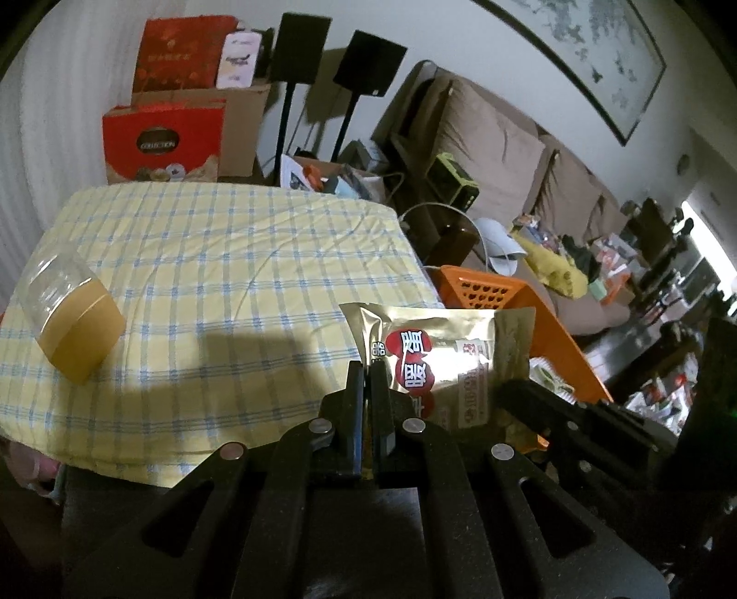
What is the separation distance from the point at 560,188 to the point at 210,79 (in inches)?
58.57

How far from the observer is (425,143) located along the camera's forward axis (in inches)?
35.63

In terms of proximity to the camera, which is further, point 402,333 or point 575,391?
point 575,391

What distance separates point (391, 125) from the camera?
1014 millimetres

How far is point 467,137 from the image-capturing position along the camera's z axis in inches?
32.56

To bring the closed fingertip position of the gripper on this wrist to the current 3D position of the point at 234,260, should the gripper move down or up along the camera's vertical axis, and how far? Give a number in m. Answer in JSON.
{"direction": "up", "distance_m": 0.076}

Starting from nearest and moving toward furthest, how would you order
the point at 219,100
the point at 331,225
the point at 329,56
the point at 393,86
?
the point at 331,225, the point at 219,100, the point at 329,56, the point at 393,86

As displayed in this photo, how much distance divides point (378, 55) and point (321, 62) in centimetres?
25.6

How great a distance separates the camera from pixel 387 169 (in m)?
0.922

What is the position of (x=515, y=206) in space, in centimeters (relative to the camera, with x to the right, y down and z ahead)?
(62.1, -37.2, 102.3)

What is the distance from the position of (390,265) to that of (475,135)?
0.776m

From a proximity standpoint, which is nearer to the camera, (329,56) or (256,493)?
(256,493)

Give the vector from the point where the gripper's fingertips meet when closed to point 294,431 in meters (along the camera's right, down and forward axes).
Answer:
(-0.021, 0.005, -0.055)

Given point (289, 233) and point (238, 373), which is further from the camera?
point (289, 233)

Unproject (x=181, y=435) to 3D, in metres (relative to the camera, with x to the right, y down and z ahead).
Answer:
(-0.144, 0.109, 0.168)

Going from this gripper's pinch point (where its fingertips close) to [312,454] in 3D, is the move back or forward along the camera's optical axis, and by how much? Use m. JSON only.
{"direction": "back", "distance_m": 0.061}

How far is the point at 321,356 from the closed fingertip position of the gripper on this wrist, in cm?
14.3

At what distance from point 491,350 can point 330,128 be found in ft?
3.741

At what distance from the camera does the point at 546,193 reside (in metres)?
1.107

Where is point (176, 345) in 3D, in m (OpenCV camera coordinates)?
(-0.173, 0.045, 0.215)

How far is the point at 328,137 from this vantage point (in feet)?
3.407

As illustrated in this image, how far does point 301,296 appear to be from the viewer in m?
0.303

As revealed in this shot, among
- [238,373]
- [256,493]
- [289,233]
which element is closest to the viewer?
[256,493]

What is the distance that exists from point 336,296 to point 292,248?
87 millimetres

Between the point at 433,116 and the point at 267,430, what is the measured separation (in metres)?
1.052

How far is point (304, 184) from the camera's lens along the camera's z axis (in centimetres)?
73.1

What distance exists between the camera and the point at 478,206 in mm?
940
